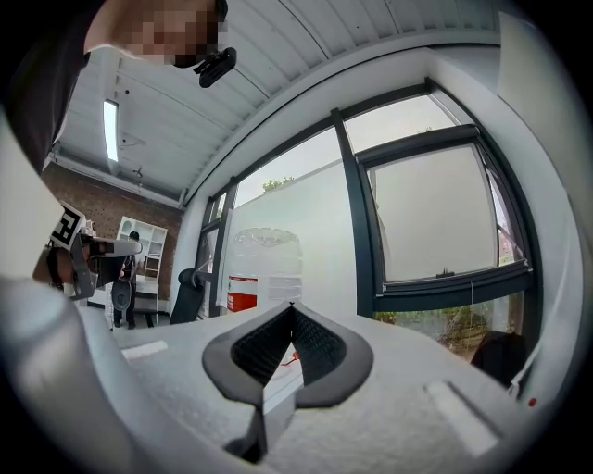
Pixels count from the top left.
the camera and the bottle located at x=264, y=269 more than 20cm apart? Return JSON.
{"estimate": true}
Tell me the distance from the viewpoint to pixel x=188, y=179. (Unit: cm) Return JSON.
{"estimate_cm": 230.4}
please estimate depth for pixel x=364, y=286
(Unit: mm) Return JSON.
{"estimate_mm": 594}
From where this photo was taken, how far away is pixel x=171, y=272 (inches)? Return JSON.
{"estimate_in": 95.0}
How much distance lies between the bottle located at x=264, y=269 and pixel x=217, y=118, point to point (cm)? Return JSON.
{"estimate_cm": 196.3}
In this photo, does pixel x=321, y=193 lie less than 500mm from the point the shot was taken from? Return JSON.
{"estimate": false}
